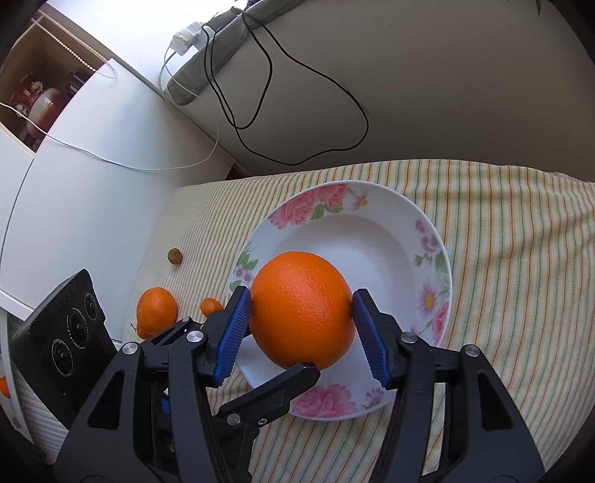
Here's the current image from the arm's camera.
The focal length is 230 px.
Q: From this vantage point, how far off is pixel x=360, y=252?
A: About 17.2 cm.
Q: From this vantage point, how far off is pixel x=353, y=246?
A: About 17.7 cm.
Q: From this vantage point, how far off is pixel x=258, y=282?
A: About 12.8 cm.
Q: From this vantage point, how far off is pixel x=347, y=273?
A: About 17.3 cm.
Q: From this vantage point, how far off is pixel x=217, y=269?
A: About 27.6 cm.
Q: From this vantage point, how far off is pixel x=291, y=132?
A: About 45.6 cm.
